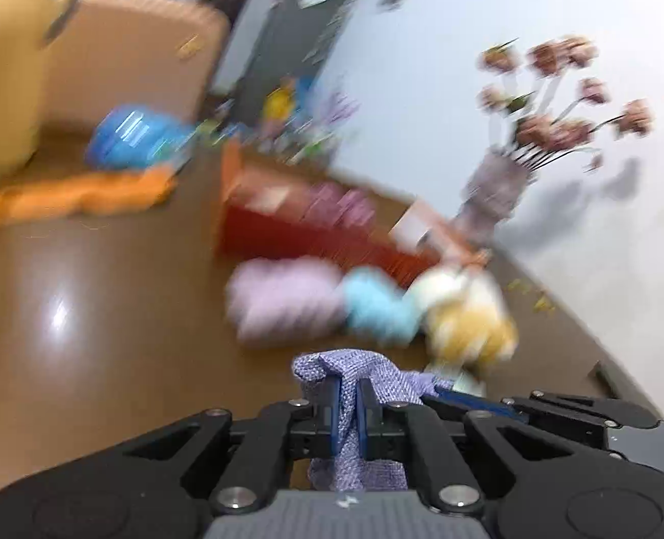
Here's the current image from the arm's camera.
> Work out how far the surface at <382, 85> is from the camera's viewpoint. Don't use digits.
one hundred ninety-two centimetres
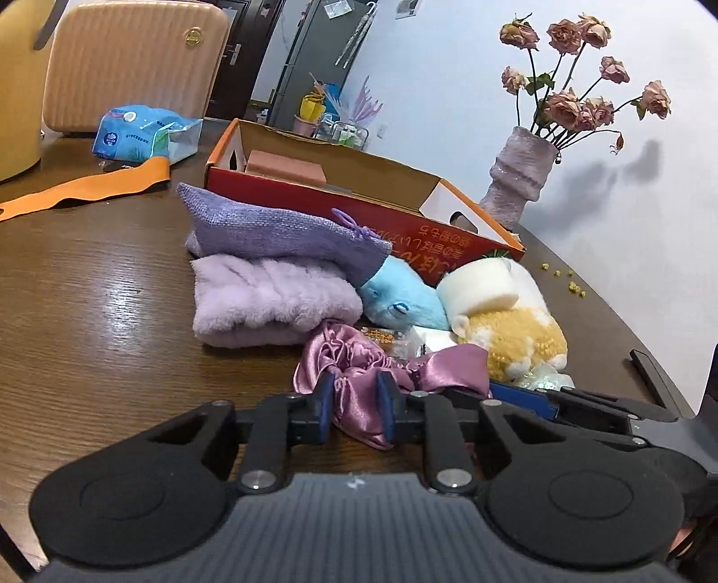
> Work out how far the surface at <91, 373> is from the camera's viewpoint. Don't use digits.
thirteen centimetres
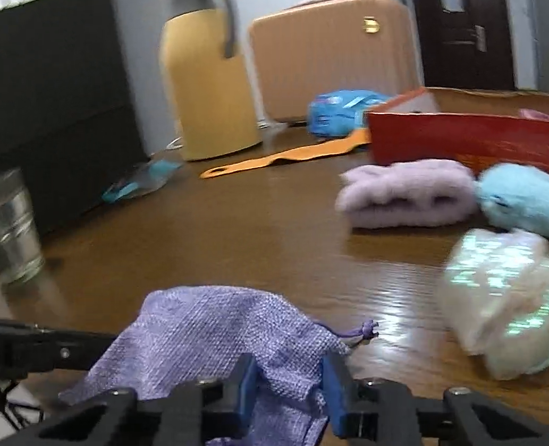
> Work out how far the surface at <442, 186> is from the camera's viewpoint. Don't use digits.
twenty-six centimetres
